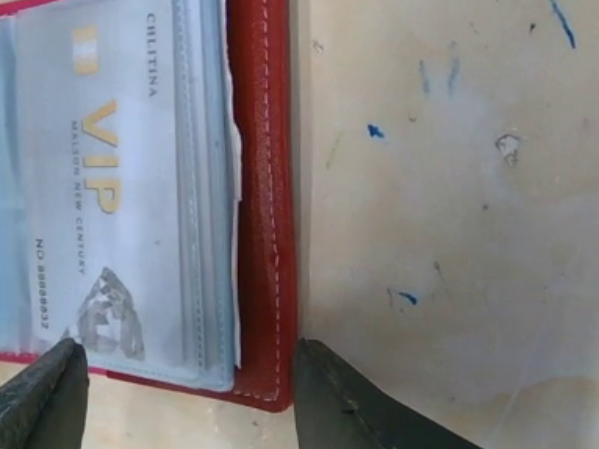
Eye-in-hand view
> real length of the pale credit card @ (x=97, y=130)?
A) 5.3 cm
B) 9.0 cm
B
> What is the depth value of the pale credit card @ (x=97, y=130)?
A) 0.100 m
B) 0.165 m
B
